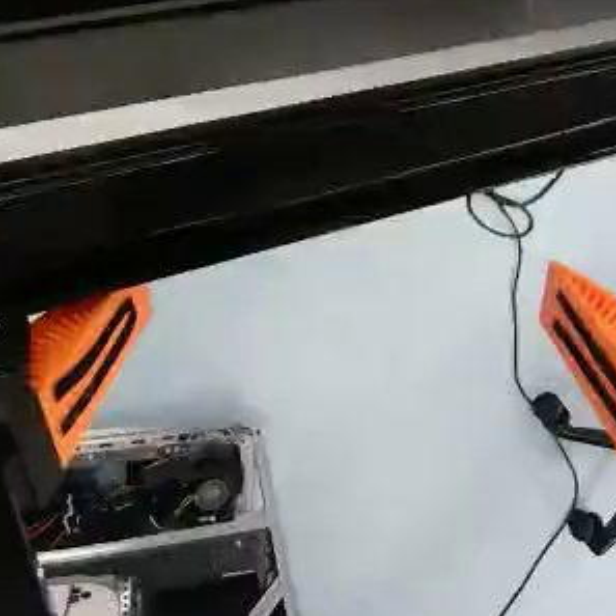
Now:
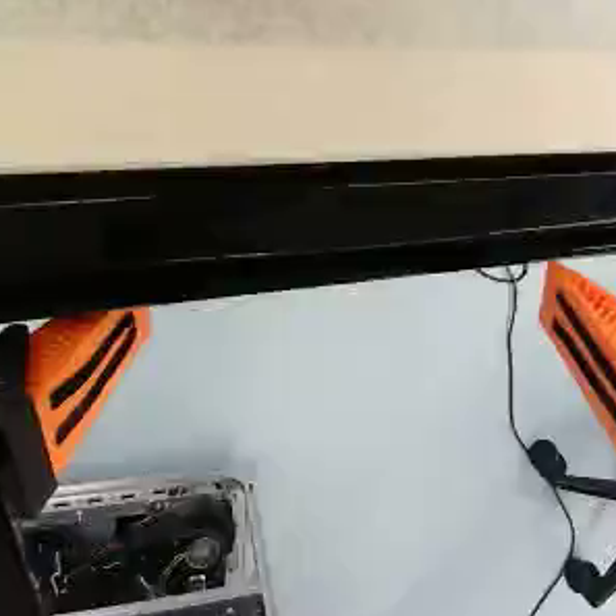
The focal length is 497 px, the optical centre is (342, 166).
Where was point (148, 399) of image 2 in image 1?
[155, 348]
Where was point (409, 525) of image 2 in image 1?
[414, 474]
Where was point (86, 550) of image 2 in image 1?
[97, 492]
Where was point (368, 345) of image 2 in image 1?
[372, 297]
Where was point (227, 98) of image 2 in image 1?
out of view
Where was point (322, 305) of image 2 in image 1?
[326, 258]
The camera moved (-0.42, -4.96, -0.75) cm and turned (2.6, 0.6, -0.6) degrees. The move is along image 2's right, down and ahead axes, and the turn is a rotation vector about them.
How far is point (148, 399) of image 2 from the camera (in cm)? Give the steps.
In image 1: (155, 348)
Lens distortion: small
Without the rotation = (155, 348) rotated by (-2.6, -0.6, 0.6) degrees = (144, 373)
Shift in y = 373 - 399 = -26 px
Pixels from centre = 373 - 166 = 207 px
Depth = (focal length × move down - pixels from centre × move ahead) / shift = (497 × (-4.96) - 207 × (-0.75)) / (-26) = (-2465.12 - (-155.25)) / (-26) = -2309.87 / (-26) = 88.8 cm
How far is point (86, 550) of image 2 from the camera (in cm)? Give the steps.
In image 1: (97, 492)
Lens distortion: too large to triangulate
Depth ≈ 80.3 cm
